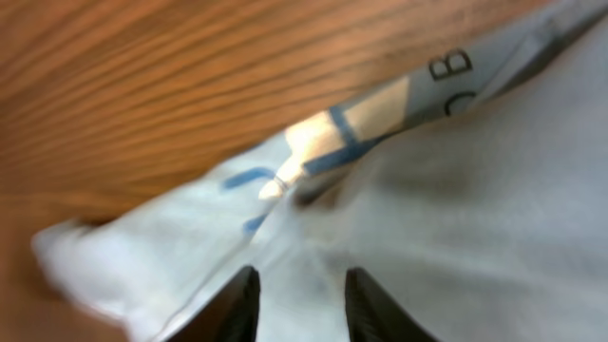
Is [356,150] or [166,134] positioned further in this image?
[166,134]

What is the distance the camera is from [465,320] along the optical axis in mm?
153

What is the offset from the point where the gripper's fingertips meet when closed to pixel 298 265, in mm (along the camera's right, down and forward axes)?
(-1, 19, 79)

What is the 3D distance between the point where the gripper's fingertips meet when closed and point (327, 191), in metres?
0.067

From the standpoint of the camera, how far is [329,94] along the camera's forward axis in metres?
0.142

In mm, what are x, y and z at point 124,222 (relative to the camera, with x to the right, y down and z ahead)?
(-118, 35, 204)

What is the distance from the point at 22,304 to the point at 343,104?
346 mm

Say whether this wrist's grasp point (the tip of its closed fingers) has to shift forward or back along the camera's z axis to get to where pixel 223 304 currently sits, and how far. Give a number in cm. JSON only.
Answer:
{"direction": "back", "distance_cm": 2.7}

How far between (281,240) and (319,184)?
0.041 metres

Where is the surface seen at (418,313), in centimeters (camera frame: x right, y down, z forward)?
(6.1, 7.5, 16.0)

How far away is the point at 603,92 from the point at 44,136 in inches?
11.89

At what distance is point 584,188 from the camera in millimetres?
119

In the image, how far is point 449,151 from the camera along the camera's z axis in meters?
0.130

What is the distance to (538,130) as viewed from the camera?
118 millimetres

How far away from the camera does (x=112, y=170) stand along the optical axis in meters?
0.199

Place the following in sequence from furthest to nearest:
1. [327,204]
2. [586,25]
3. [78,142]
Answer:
[78,142] > [327,204] > [586,25]

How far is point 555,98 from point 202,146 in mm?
161

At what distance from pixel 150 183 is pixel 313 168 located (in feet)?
0.352

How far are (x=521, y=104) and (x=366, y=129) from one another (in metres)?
0.060

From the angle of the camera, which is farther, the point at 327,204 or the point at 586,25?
the point at 327,204

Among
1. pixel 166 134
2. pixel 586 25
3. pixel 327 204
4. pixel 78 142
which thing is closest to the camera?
pixel 586 25

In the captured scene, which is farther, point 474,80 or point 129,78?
point 129,78

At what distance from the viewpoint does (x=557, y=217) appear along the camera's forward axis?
125mm

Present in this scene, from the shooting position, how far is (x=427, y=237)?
145 mm

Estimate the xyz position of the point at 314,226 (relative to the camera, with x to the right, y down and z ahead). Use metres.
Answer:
(0.007, 0.030, 0.162)

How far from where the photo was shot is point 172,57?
0.532 feet

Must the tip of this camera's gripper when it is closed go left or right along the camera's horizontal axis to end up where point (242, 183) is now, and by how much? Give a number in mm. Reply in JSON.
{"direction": "left", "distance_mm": 32}
